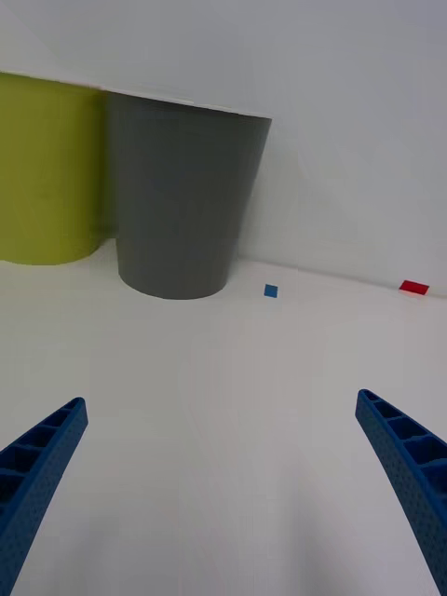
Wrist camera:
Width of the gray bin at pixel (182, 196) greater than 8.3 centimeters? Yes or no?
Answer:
Yes.
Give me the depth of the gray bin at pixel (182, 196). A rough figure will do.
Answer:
About 16 inches.
